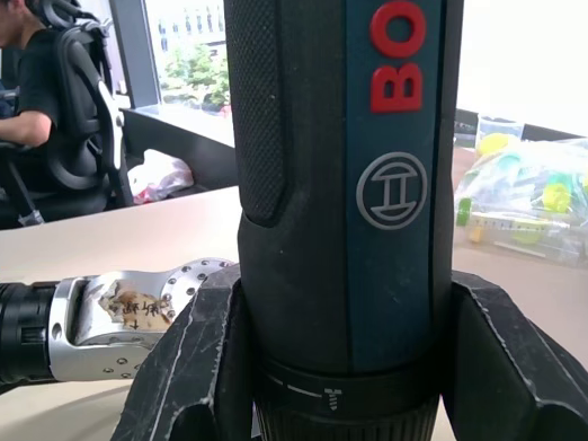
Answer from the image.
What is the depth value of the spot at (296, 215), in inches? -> The spot at (296, 215) sits about 2.5 in away.
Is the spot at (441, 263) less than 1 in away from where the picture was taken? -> Nope.
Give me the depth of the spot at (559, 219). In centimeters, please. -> I'd say 45.3 cm.
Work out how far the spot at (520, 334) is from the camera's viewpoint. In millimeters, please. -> 64 mm, roughly.
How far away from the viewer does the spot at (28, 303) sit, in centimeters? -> Approximately 24.5 cm.
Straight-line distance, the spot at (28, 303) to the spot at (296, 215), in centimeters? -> Around 23.8 cm.
